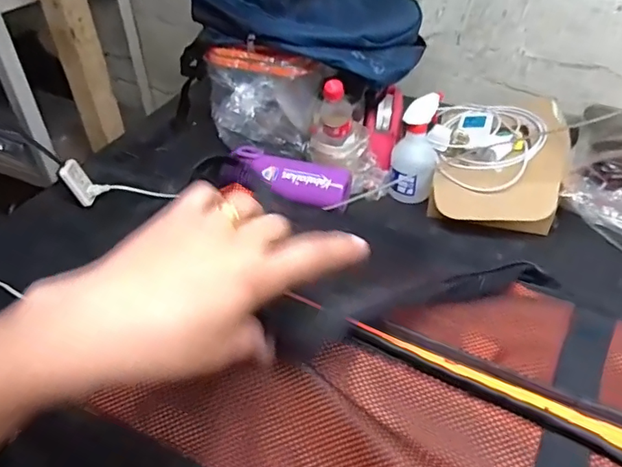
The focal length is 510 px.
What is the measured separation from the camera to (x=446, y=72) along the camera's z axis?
118.0 centimetres

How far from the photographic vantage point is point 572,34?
1.037 meters

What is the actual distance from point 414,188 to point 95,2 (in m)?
1.056

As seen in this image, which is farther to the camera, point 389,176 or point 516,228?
point 389,176

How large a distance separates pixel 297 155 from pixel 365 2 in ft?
1.077

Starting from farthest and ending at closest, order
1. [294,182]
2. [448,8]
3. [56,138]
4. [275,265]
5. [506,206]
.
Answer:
[56,138], [448,8], [294,182], [506,206], [275,265]

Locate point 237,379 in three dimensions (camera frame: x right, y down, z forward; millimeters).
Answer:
(-41, 81, 291)

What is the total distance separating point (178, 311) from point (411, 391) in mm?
150

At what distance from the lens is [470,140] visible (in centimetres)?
88.2

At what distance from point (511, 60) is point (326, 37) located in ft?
1.675

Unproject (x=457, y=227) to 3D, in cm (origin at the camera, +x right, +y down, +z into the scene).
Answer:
(25.2, -1.1, 87.0)

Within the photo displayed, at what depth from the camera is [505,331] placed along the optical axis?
35.3 centimetres

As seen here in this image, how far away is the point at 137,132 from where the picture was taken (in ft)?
3.790

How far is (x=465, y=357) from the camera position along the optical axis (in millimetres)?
324

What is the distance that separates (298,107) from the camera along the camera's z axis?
95.8 cm

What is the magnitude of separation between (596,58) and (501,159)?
41.4 cm

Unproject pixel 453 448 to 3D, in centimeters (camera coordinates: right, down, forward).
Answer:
(7.9, 11.8, 28.2)

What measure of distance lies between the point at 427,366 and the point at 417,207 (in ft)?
2.043

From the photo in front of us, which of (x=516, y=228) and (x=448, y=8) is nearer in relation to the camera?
(x=516, y=228)

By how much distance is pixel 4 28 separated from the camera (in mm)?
1148

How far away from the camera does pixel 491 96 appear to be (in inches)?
45.35

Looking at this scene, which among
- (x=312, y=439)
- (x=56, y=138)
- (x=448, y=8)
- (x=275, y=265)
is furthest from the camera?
(x=56, y=138)
